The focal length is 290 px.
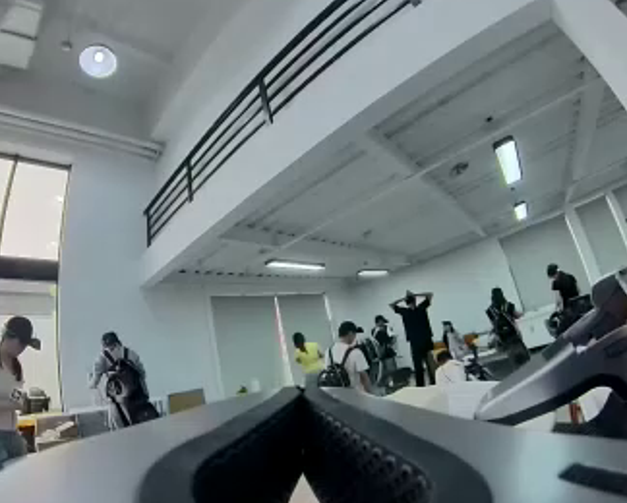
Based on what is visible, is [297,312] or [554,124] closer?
[554,124]

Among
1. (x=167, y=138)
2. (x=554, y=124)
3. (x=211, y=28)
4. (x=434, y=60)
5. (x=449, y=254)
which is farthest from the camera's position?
(x=449, y=254)

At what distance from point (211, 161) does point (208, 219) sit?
830 mm

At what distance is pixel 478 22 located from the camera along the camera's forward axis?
1216 millimetres

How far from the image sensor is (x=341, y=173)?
2.75 meters

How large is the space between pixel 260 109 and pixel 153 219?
2659mm

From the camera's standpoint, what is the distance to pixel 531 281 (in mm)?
5349

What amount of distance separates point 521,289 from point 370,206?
14.080 ft

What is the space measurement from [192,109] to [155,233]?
75.58 inches

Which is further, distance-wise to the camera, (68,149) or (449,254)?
(449,254)

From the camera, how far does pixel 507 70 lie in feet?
5.81

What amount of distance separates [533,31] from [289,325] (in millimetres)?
5842

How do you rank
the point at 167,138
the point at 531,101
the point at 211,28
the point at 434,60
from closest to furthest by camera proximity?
the point at 434,60, the point at 531,101, the point at 211,28, the point at 167,138

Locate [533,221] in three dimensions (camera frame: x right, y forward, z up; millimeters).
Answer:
(4628, 5402, 619)

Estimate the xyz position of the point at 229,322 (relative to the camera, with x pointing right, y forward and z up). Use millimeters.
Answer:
(-1484, 4994, -1260)

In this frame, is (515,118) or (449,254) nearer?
(515,118)

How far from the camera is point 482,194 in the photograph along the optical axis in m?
4.00

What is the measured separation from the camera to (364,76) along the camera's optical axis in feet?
5.53

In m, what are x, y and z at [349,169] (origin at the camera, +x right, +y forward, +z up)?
(0.341, 2.700, 0.776)

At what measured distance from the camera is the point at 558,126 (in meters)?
2.57

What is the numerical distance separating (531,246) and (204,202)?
20.495 ft

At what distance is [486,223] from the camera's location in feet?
17.22

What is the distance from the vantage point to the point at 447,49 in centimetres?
133.7
